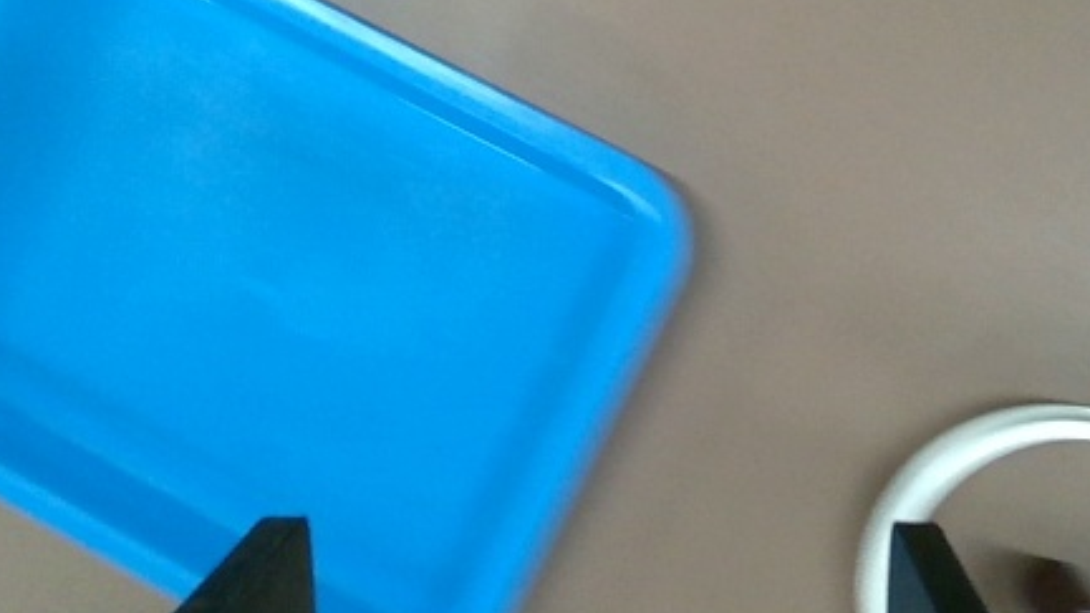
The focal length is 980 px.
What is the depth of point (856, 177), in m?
0.415
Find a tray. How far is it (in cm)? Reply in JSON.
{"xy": [225, 273], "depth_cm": 44.3}
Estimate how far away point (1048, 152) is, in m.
0.408
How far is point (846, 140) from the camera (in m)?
0.415
